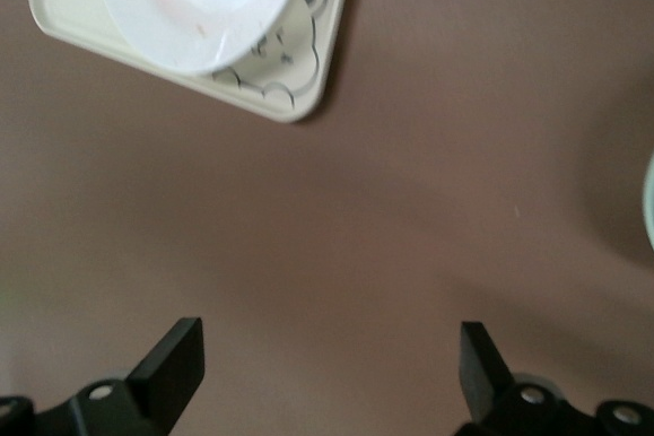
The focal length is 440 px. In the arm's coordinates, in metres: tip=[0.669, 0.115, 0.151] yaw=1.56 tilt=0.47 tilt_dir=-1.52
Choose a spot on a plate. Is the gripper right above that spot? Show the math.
Plate: pixel (192, 0)
Where the gripper would land: (449, 229)
Gap right in the picture ≈ -0.224 m
Gap up in the picture ≈ 0.176 m
Picture right, in the arm's axes = (cos(yaw), sin(yaw)) = (cos(1.56), sin(1.56)) = (0.011, 1.000)
Picture up, in the arm's axes = (-sin(yaw), cos(yaw)) = (-1.000, 0.011)
Move = gap right * picture right + gap up * picture up = -0.224 * (0.011, 1.000) + 0.176 * (-1.000, 0.011) = (-0.178, -0.222) m
Target = tip + move = (0.669, 0.115) + (-0.178, -0.222) = (0.491, -0.107) m
Length of the move = sqrt((-0.178)^2 + (-0.222)^2) = 0.285 m
Lined up (within 0.02 m)? 0.285 >= 0.02, so no
